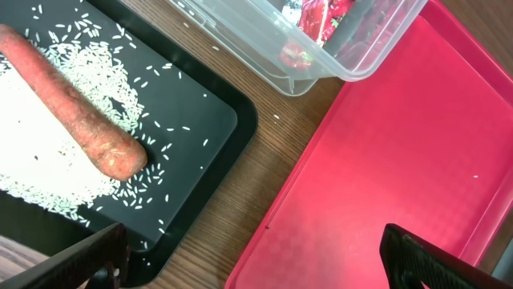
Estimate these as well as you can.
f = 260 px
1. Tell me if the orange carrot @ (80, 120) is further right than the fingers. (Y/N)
N
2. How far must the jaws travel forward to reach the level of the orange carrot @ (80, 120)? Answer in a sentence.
The gripper's remaining advance to be level with the orange carrot @ (80, 120) is 4.4 inches.
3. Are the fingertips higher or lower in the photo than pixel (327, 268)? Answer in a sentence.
In the photo, the fingertips appear higher than pixel (327, 268).
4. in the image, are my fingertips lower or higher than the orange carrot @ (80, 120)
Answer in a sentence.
In the image, the fingertips appear lower than the orange carrot @ (80, 120).
